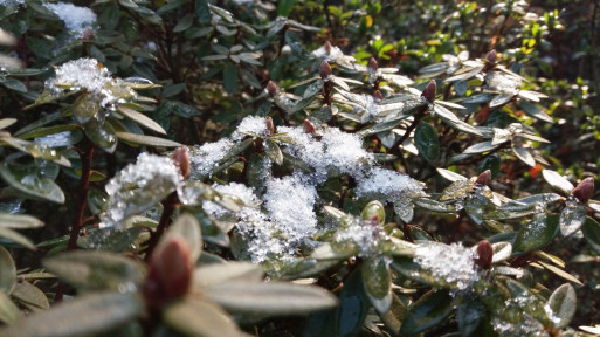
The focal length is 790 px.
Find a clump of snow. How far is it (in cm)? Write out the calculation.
Pixel: (139, 187)
Edges: (100, 224), (172, 160)
Size in pixels = √((172 − 100)² + (224 − 160)²) = 96 px
Real size ≈ 3.9 cm
Depth = focal length × real size / size in pixels = 790 × 3.9 / 96 = 32.1 cm
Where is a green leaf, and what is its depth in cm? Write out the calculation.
Pixel: (269, 297)
Edges: (204, 294), (336, 301)
Size in pixels = √((336 − 204)² + (301 − 294)²) = 132 px
Real size ≈ 4.2 cm
Depth = focal length × real size / size in pixels = 790 × 4.2 / 132 = 25.1 cm
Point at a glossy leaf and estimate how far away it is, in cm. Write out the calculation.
Pixel: (96, 270)
Edges: (43, 263), (143, 276)
Size in pixels = √((143 − 43)² + (276 − 263)²) = 101 px
Real size ≈ 3.3 cm
Depth = focal length × real size / size in pixels = 790 × 3.3 / 101 = 25.8 cm
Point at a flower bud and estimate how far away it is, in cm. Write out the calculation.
Pixel: (169, 273)
Edges: (156, 308), (180, 236)
Size in pixels = √((180 − 156)² + (308 − 236)²) = 76 px
Real size ≈ 2.4 cm
Depth = focal length × real size / size in pixels = 790 × 2.4 / 76 = 24.9 cm
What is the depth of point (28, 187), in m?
0.329
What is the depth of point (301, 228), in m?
0.386
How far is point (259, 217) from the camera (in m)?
0.381
